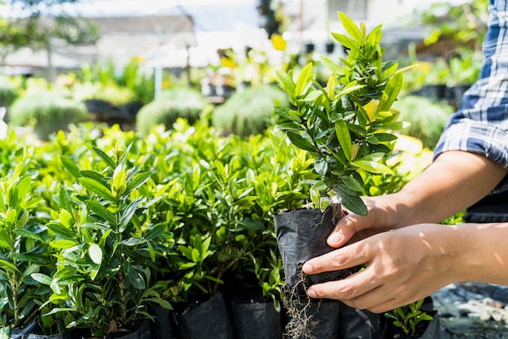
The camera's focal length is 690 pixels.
**Tell me which of the green shrub at (46, 112) and the black plastic pot at (305, 245) is more distant from the lens.**
The green shrub, by depth.

**Which spans more at its longest, the black plastic pot at (305, 245) or the green shrub at (46, 112)?**
The green shrub, in real size.

**Give an estimate of the distance between the black plastic pot at (305, 245) and the green shrub at (46, 112). No need to be exact.**
Approximately 289 centimeters.

